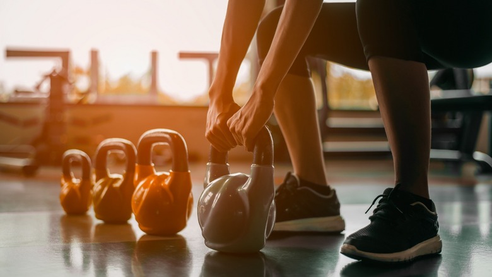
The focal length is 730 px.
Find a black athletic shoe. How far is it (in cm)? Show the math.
Pixel: (396, 230)
Endpoints: (340, 252), (436, 214)
Apparent size = √((436 − 340)² + (252 − 214)²) = 103 px
Actual size ≈ 23.8 cm
Distance = focal length × actual size ÷ apparent size = 730 × 23.8 ÷ 103 = 168.7 cm
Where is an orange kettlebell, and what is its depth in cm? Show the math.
Pixel: (162, 187)
Endpoints: (162, 129), (162, 234)
Apparent size = 234 − 129 = 105 px
Actual size ≈ 27.9 cm
Distance = focal length × actual size ÷ apparent size = 730 × 27.9 ÷ 105 = 194.0 cm
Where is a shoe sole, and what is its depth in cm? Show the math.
Pixel: (395, 256)
Endpoints: (340, 252), (441, 248)
Apparent size = √((441 − 340)² + (252 − 248)²) = 101 px
Actual size ≈ 23.0 cm
Distance = focal length × actual size ÷ apparent size = 730 × 23.0 ÷ 101 = 166.2 cm
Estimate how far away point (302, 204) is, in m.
2.038
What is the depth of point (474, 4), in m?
1.690
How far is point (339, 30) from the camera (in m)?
1.995
